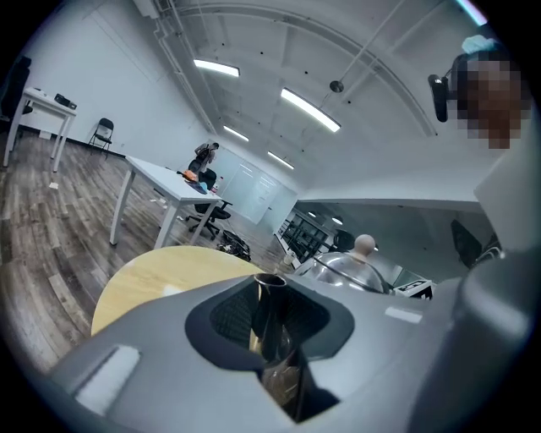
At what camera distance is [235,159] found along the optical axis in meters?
5.864

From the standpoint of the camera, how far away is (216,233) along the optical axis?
7.830 feet

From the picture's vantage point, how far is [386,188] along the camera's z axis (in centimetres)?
181.2

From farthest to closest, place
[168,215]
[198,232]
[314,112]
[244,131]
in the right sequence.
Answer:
[244,131], [314,112], [198,232], [168,215]

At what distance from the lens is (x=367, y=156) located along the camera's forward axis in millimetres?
2713

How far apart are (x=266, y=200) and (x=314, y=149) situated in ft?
9.960

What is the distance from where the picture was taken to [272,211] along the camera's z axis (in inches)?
238.83

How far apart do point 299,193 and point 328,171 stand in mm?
1810

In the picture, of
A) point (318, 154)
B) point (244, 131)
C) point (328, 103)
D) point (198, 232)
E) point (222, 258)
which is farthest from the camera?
point (244, 131)

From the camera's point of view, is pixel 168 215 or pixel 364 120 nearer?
pixel 168 215

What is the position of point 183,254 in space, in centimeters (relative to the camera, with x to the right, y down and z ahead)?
(-27.2, 12.7, 35.5)

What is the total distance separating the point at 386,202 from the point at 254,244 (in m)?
3.067

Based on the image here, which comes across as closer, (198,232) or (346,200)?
(198,232)

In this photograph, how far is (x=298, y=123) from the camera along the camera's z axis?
11.434 feet

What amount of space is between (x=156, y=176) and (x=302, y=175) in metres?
6.155

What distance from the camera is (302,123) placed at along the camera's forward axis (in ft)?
11.249

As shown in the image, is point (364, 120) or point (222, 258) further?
point (364, 120)

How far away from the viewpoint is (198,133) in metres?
4.647

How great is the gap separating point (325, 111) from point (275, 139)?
3.277m

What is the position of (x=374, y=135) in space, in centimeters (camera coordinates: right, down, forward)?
(243.5, -183.1, 214.4)

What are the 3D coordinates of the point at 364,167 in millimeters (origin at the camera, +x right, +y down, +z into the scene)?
(2424, -1202, 2677)

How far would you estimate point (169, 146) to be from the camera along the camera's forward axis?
11.874 feet

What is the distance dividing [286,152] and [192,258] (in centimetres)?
629.5
